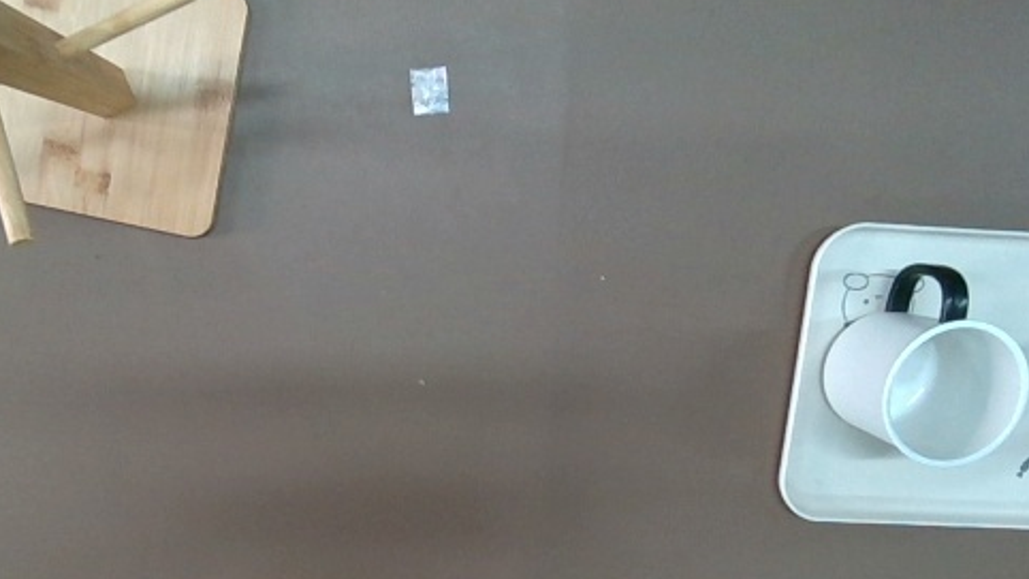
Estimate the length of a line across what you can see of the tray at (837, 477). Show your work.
Physical size ~ 22.1 cm
Edges: (924, 525), (934, 230)
Apparent size = sqrt((934 - 924)**2 + (525 - 230)**2) = 295 px
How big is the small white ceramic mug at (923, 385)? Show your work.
Physical size ~ 9.3 cm
Edges: (876, 435), (984, 323)
Apparent size = sqrt((984 - 876)**2 + (435 - 323)**2) = 156 px
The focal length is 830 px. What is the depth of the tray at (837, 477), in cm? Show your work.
Depth = focal length * physical size / apparent size = 830 * 22.1 / 295 = 62.2 cm
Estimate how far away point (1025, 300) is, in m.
0.593
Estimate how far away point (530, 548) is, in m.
0.619
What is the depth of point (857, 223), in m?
0.576
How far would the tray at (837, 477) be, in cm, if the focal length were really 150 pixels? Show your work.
Depth = focal length * physical size / apparent size = 150 * 22.1 / 295 = 11.2 cm
